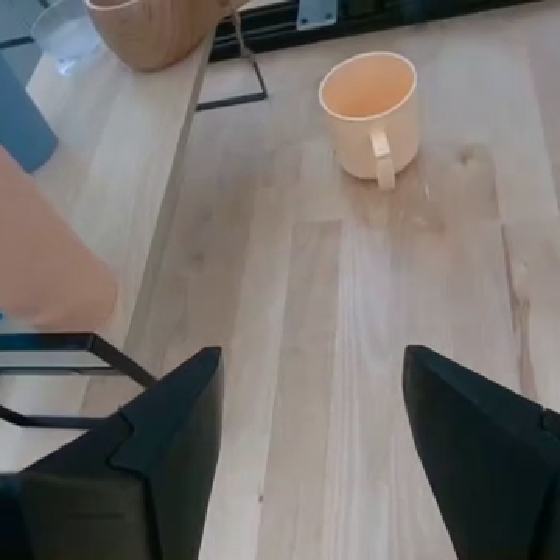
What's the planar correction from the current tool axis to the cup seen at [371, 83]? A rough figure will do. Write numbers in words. Three inches to the right, three inches up
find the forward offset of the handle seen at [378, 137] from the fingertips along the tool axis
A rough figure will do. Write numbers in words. Fourteen inches
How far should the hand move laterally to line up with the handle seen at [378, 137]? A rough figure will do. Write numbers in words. Three inches to the right
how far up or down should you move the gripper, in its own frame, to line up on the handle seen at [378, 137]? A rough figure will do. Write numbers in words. One inch up
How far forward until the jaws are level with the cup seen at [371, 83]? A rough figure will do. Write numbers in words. Sixteen inches
